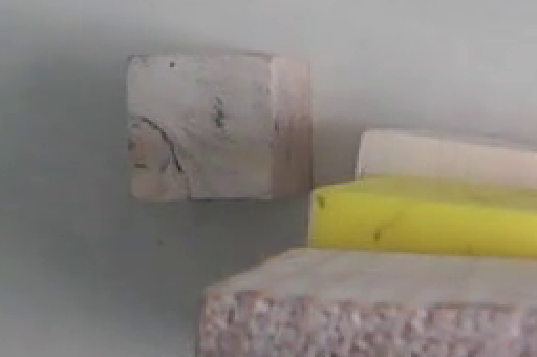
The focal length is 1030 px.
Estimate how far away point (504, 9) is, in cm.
30.0
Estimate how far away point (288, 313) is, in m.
0.111
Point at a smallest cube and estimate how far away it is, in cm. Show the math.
Location: (219, 120)
Edge pixels: (128, 128), (308, 124)
Size in the image = √((308 - 128)² + (128 - 124)²) = 180 px
Physical size ≈ 5.0 cm
Depth = focal length · physical size / size in the image = 1030 · 5.0 / 180 = 28.6 cm
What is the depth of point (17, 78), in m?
0.329
